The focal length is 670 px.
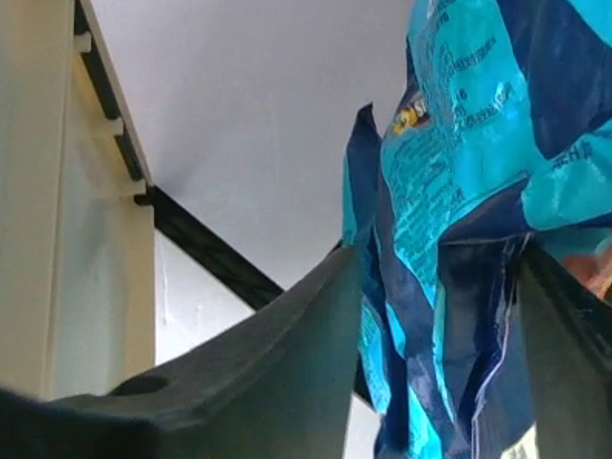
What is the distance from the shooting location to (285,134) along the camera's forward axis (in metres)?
0.550

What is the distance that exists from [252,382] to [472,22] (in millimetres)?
121

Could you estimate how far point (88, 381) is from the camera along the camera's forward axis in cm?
34.8

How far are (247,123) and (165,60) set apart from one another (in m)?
0.078

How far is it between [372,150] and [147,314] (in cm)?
21.8

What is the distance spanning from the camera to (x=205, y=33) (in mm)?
540

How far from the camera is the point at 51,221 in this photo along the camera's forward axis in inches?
11.26

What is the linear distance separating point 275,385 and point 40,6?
0.300 meters

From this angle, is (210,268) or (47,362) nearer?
(47,362)

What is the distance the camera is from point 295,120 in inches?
21.66

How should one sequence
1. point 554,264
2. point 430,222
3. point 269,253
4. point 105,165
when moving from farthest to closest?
point 269,253
point 105,165
point 430,222
point 554,264

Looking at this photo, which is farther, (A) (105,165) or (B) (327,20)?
(B) (327,20)

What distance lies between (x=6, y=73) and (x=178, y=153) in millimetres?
253

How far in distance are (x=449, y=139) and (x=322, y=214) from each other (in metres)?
0.352

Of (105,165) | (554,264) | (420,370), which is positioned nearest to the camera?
(554,264)

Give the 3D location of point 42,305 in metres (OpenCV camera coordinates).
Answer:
(-0.094, 0.027, 0.270)

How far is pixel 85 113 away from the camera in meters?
0.401

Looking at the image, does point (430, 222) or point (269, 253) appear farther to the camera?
point (269, 253)

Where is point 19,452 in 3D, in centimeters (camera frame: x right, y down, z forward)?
(-1.5, 1.2, 3.9)

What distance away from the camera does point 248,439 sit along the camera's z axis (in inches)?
2.60

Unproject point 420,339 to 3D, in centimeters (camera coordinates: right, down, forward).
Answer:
(4.8, 4.6, 28.0)

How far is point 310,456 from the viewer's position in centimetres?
9.2

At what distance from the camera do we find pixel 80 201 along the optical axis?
0.377 meters
